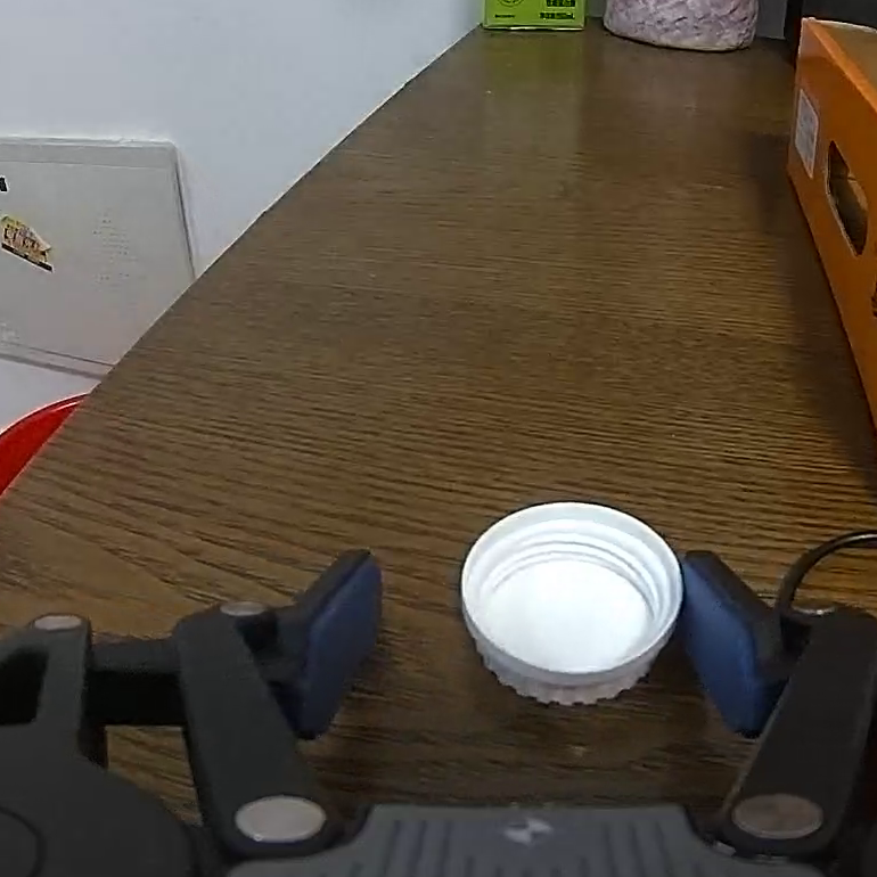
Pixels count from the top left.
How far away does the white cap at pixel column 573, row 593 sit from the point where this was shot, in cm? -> 14.6 centimetres
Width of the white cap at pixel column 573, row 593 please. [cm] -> 3.7 centimetres
